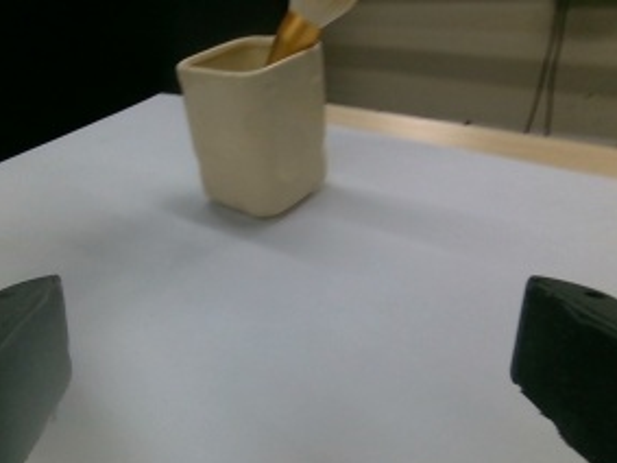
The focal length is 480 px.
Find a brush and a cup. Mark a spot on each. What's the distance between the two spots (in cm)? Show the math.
Brush: pixel (295, 33), depth ≈ 30.9 cm
Cup: pixel (253, 103), depth ≈ 29.5 cm
Offset in the image plane ≈ 5.7 cm
Depth offset = 30.9 - 29.5 = 1.4 cm
Distance = sqrt(offset in the image plane^2 + depth offset^2) = sqrt(5.7^2 + 1.4^2) = 5.9 cm
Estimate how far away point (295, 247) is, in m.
0.319
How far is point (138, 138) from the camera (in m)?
0.527
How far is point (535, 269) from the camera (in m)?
0.270
